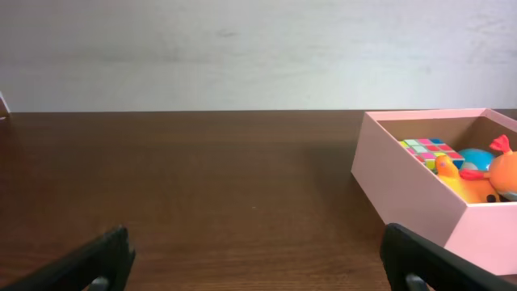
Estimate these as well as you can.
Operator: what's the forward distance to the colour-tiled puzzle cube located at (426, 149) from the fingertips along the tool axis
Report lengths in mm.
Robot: Approximately 256 mm.
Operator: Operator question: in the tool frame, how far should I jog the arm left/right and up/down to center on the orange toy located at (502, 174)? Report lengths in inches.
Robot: Right 10.0 in, down 2.9 in.
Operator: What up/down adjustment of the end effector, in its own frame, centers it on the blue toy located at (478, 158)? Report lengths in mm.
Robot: Down 94 mm.
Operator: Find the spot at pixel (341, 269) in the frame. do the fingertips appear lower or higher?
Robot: Higher.
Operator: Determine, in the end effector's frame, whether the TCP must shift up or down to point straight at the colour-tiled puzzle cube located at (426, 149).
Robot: Down.
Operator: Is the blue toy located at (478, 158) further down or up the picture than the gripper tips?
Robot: Up.
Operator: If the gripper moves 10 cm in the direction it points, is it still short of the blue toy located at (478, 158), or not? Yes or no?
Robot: Yes.
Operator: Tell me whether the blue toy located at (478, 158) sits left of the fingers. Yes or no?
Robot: No.
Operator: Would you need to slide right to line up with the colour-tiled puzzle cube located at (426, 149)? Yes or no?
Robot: Yes.
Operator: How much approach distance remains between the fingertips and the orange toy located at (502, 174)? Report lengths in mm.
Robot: Approximately 159 mm.
